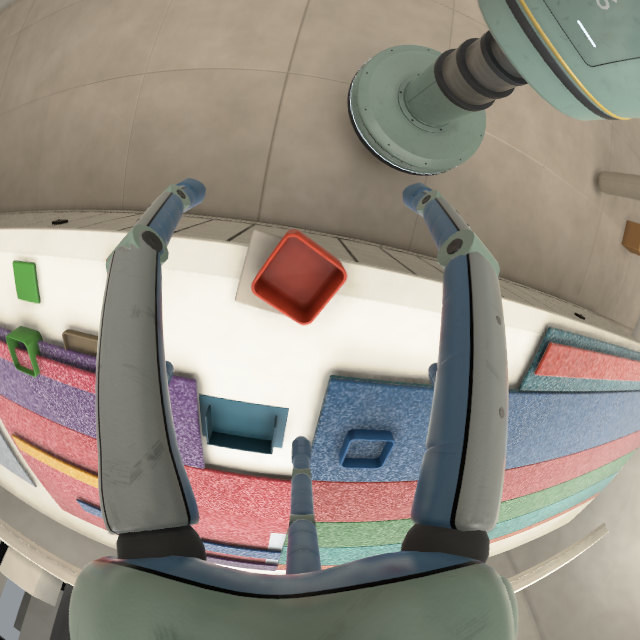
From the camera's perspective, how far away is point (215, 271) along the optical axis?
0.300 m

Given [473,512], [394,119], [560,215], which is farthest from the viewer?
[560,215]

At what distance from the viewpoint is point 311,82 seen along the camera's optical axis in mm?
795

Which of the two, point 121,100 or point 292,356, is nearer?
point 292,356

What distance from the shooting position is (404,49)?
1.804 ft

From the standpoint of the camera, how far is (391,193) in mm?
991

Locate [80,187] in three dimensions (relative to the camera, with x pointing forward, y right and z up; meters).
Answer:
(0.859, -1.059, 0.586)

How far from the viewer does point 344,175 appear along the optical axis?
0.957m

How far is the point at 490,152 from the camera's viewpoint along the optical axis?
91.5 centimetres

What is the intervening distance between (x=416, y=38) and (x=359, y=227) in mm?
878

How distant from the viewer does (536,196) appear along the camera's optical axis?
0.991m

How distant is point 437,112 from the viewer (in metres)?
0.542

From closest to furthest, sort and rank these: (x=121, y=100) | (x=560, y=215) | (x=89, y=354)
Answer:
(x=89, y=354)
(x=121, y=100)
(x=560, y=215)

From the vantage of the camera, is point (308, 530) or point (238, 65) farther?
point (238, 65)

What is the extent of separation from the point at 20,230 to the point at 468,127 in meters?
1.088

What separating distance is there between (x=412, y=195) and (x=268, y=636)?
15.0 centimetres

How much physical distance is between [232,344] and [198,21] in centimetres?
130.8

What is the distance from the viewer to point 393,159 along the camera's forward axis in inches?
29.41

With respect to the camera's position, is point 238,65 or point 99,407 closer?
point 99,407

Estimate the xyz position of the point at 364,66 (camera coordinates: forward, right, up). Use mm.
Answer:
(589, 127, 726)

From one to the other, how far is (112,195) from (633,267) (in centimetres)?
317.4

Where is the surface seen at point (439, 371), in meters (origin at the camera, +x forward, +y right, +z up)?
(0.053, 0.024, -0.010)

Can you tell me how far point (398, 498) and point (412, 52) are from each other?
1.154 meters
